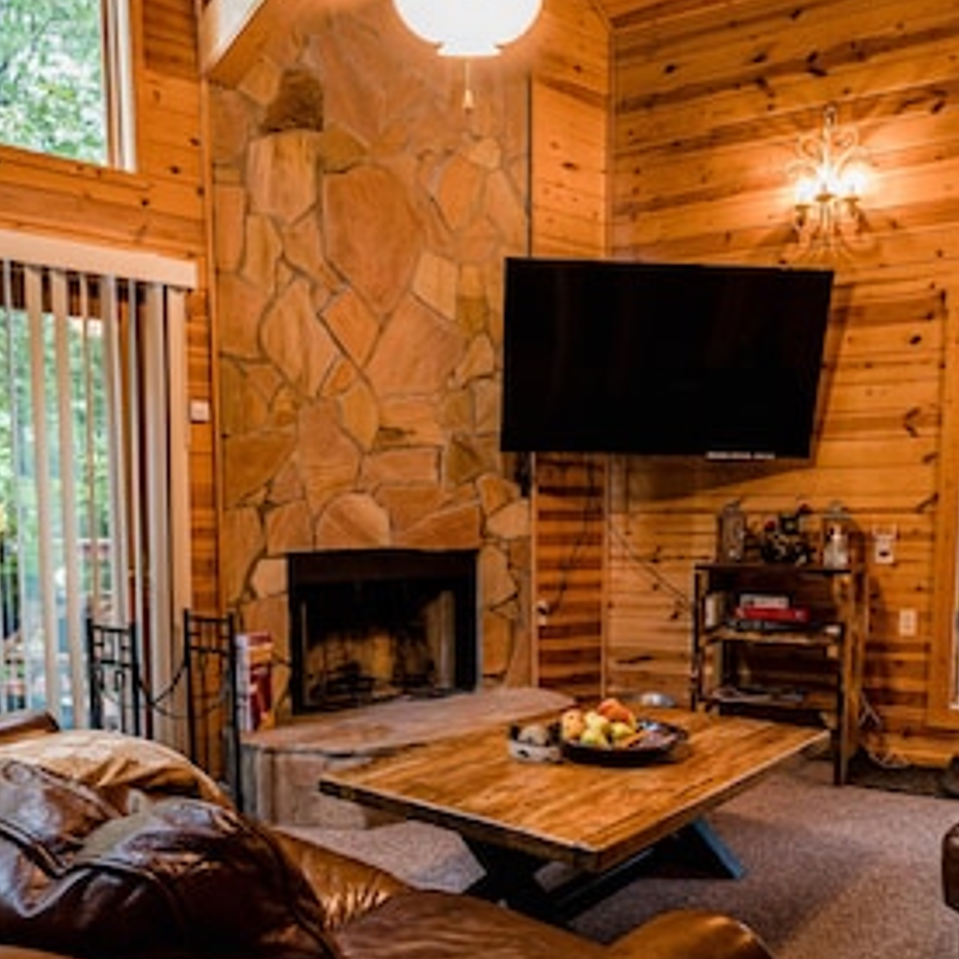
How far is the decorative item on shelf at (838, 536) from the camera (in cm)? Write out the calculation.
Opposite edges: (840, 504), (835, 570)
Physical size ≈ 30.7 cm
Apparent size = sqrt((840 - 835)^2 + (570 - 504)^2) = 66 px
Focal length ≈ 1010 px
Distance = focal length * physical size / apparent size = 1010 * 30.7 / 66 = 469.8 cm
